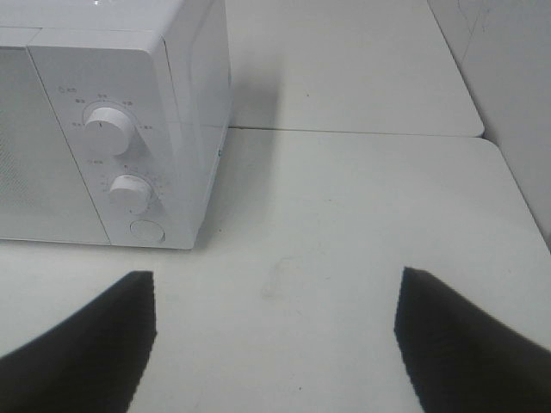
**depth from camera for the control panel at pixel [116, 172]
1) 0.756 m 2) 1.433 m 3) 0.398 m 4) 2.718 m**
3) 0.398 m

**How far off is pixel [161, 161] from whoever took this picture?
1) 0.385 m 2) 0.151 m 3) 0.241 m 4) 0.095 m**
1) 0.385 m

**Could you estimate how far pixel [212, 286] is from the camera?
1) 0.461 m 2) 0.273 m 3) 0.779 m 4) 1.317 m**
1) 0.461 m

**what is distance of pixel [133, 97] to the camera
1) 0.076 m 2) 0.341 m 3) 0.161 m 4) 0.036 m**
2) 0.341 m

